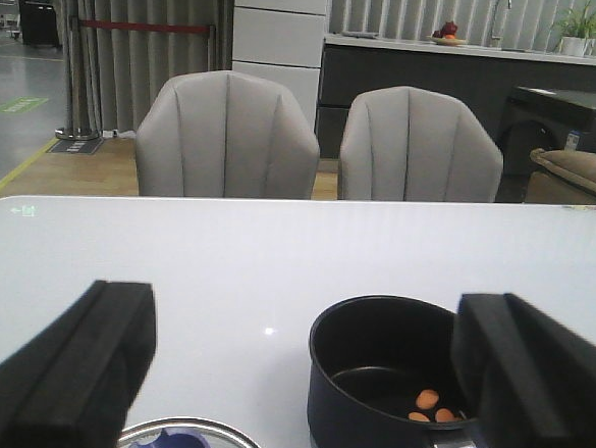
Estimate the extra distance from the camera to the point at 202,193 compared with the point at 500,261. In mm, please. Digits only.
633
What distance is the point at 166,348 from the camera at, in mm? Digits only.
546
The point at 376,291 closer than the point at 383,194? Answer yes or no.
Yes
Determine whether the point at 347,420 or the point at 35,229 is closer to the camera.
point at 347,420
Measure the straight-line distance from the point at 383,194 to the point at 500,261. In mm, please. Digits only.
701
